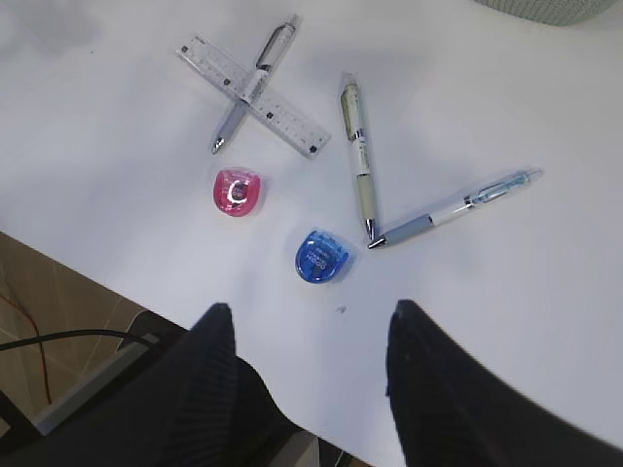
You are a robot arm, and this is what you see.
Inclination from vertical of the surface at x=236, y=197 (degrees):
82
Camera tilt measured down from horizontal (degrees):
78
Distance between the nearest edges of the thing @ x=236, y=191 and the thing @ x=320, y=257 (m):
0.055
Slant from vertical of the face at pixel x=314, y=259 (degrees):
89
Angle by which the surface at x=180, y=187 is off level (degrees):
0
